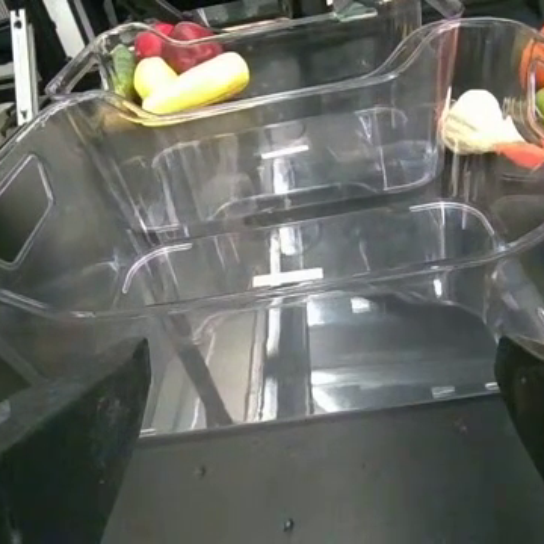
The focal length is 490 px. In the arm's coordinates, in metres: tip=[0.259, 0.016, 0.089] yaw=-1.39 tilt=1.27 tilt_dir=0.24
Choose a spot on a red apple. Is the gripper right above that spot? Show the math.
Red apple: at (183, 55)
Where the gripper would land: below the picture
Gap right in the picture: about -0.108 m
Gap up in the picture: about 0.380 m
Picture right, in the arm's axes = (cos(yaw), sin(yaw)) = (cos(-1.39), sin(-1.39)) = (0.180, -0.984)
Picture up, in the arm's axes = (-sin(yaw), cos(yaw)) = (0.984, 0.180)
Move = gap right * picture right + gap up * picture up = -0.108 * (0.180, -0.984) + 0.380 * (0.984, 0.180) = (0.354, 0.175) m
Target = tip + move = (0.259, 0.016) + (0.354, 0.175) = (0.613, 0.191) m
Distance to move = sqrt(0.354^2 + 0.175^2) = 0.395 m
Lined up (within 0.02 m)? 0.395 >= 0.02, so no
